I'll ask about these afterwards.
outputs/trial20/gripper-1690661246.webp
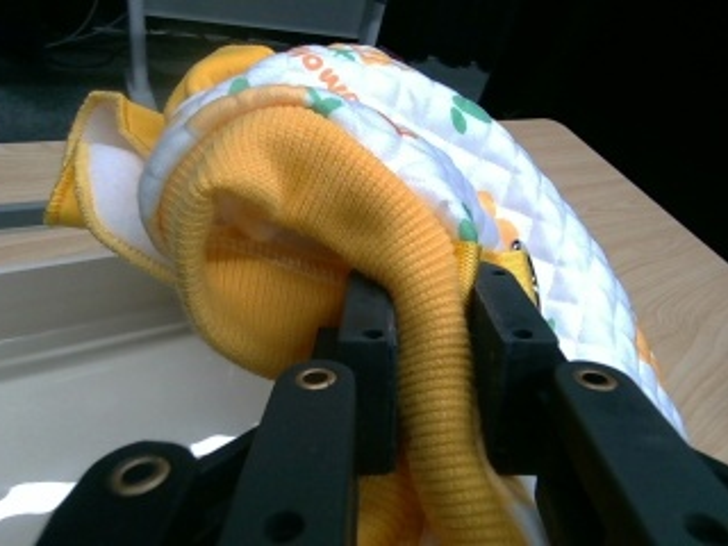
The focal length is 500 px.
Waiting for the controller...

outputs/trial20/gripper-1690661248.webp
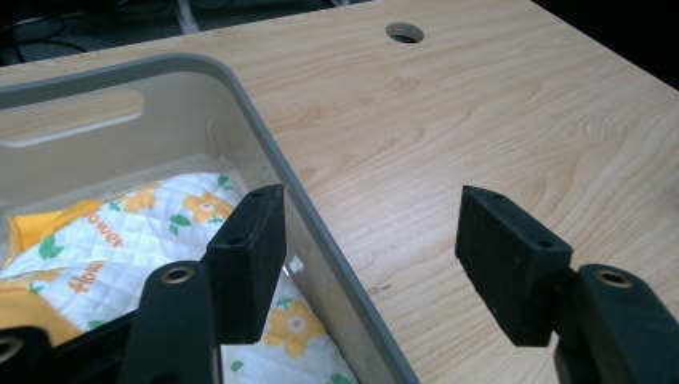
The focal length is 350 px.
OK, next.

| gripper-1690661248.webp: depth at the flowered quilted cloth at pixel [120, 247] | 7.8 inches |
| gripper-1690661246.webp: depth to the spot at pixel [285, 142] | 3.2 inches |
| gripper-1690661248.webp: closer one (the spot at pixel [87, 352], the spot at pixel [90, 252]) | the spot at pixel [87, 352] |
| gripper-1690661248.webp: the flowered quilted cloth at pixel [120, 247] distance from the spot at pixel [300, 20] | 13.6 inches |
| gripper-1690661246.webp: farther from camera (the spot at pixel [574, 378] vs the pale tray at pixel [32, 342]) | the pale tray at pixel [32, 342] |
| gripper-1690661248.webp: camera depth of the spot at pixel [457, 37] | 17.4 inches |
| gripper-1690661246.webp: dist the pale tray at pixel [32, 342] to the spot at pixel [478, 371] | 10.5 inches |
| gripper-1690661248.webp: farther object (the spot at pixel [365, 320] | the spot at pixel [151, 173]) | the spot at pixel [151, 173] |
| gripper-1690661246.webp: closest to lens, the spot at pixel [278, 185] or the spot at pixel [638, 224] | the spot at pixel [278, 185] |
